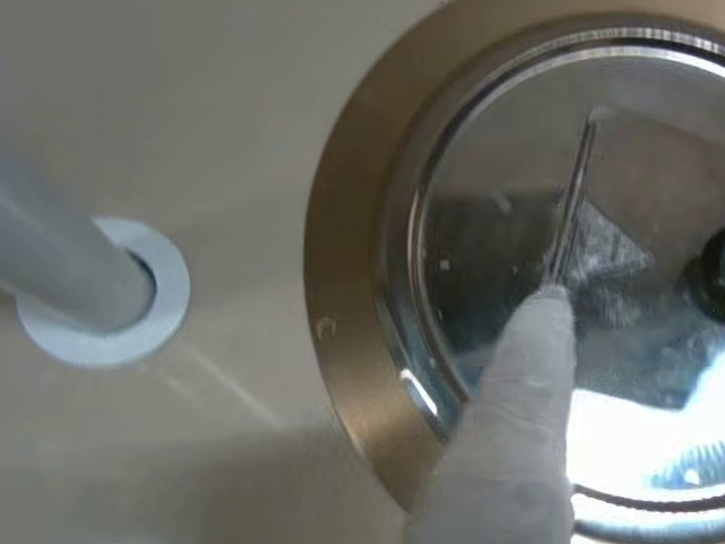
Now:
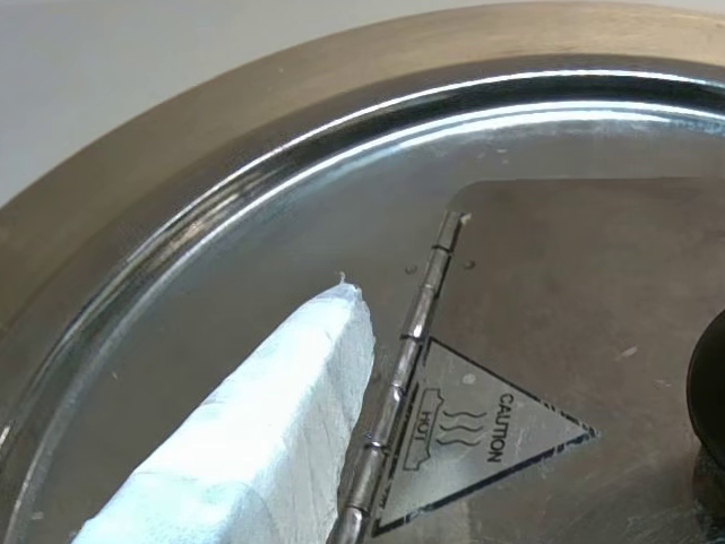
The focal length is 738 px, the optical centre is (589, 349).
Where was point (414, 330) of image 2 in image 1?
[576, 186]
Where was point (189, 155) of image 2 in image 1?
[450, 62]
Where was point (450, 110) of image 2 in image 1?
[590, 47]
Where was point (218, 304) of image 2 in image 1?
[477, 161]
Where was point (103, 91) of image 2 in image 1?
out of view
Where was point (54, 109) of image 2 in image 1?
out of view
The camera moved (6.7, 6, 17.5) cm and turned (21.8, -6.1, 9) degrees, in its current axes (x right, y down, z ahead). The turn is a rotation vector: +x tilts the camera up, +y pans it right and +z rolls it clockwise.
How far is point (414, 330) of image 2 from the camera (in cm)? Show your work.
Match in image 1: (576, 186)
Lens distortion: small
Corrected for the turn = (576, 186) rotated by (-21.8, 6.1, -9) degrees = (652, 467)
Parallax in x = 652 - 414 = 238 px
Pixels from centre = 652 - 589 = 63 px
Depth = (focal length * move right - pixels from centre * move ahead) / parallax = (738 * 6.7 - 63 * 17.5) / 238 = (4944.6 - 1102.5) / 238 = 3842.1 / 238 = 16.1 cm
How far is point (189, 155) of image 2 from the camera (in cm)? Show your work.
Match in image 1: (450, 62)
Lens distortion: small
Corrected for the turn = (450, 62) rotated by (-21.8, 6.1, -9) degrees = (518, 374)
Parallax in x = 518 - 189 = 329 px
Pixels from centre = 518 - 589 = -71 px
Depth = (focal length * move right - pixels from centre * move ahead) / parallax = (738 * 6.7 - (-71) * 17.5) / 329 = (4944.6 - (-1242.5)) / 329 = 6187.1 / 329 = 18.8 cm
